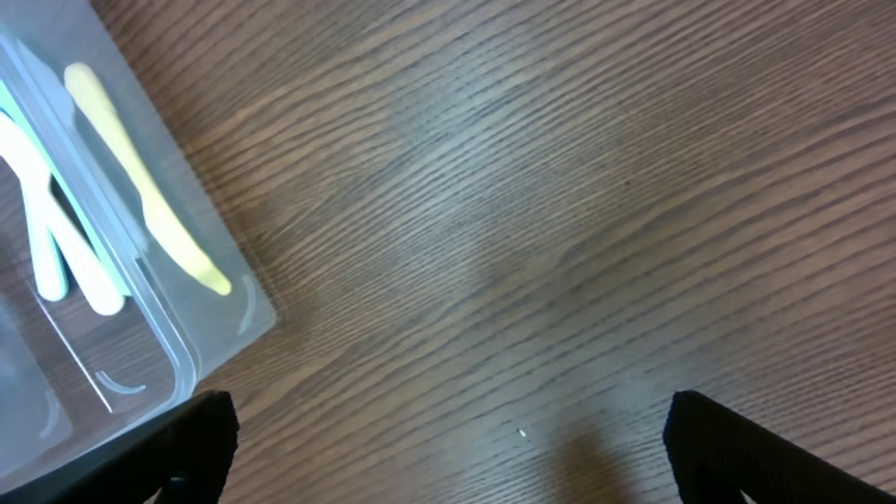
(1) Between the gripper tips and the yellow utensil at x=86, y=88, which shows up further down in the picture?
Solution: the gripper tips
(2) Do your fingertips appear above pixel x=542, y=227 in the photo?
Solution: no
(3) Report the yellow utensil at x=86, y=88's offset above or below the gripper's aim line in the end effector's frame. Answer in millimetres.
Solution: up by 46
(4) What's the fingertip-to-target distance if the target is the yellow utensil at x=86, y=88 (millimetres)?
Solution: 333
